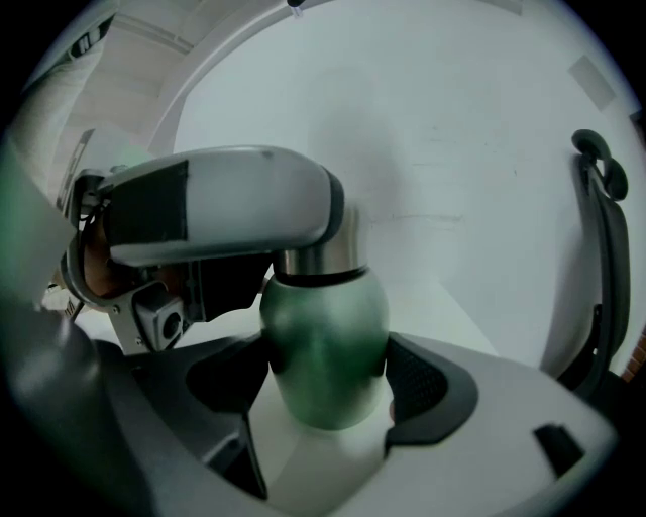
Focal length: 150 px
<question>How far from the camera would you say the spot at <297, 393> is? Roughly is fine.</question>
<answer>Around 81 mm.</answer>
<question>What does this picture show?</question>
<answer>A robotic gripper holds a shiny green bottle with a silver top over a white surface, seen through a wide-angle camera.</answer>
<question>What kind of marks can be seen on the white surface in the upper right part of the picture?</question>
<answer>Faint scuffs or scratches</answer>
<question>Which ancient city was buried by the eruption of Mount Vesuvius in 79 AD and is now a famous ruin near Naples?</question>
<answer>Pompeii</answer>
<question>Please report the distance between the lens and the spot at <379, 314>. Roughly is fine.</question>
<answer>Around 81 mm.</answer>
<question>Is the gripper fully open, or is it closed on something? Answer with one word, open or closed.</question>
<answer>Closed</answer>
<question>Estimate the camera's range to the green cup at pixel <325, 342>. Roughly is fine.</question>
<answer>Around 71 mm.</answer>
